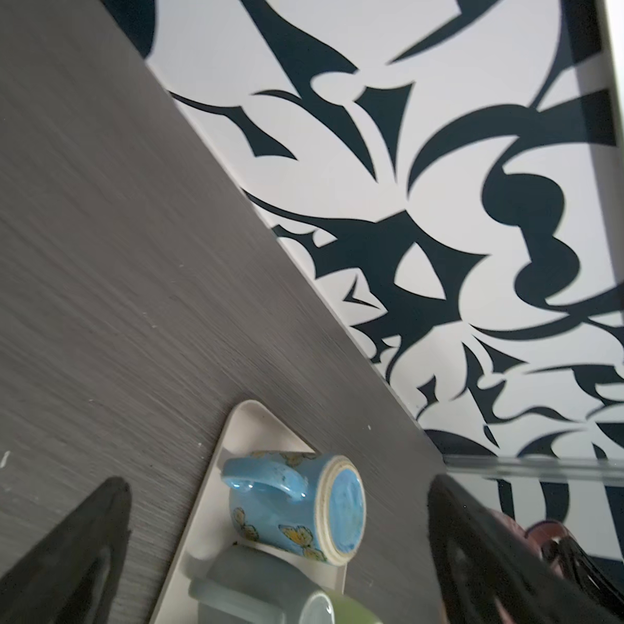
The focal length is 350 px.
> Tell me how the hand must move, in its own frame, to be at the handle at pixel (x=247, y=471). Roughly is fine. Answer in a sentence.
Go 22 mm left, 176 mm down and 148 mm forward.
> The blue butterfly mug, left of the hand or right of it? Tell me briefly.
Right, judging by the image.
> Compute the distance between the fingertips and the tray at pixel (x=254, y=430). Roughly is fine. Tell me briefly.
Estimated at 321 mm.
